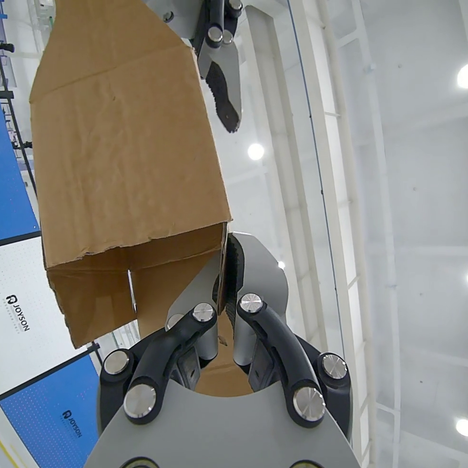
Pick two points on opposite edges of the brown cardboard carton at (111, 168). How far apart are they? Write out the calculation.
Actual span ≈ 7.9 cm
Edge pixels: (36, 177), (216, 156)
Apparent span = √((216 − 36)² + (177 − 156)²) = 181 px
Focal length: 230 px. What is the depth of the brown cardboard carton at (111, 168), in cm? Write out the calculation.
Distance = focal length × actual span / apparent span = 230 × 7.9 / 181 = 10.0 cm
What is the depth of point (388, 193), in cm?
347.8
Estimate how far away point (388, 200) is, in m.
3.513
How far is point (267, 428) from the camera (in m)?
0.053
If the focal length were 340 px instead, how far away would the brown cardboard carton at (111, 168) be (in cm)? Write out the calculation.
Distance = focal length × actual span / apparent span = 340 × 7.9 / 181 = 14.8 cm
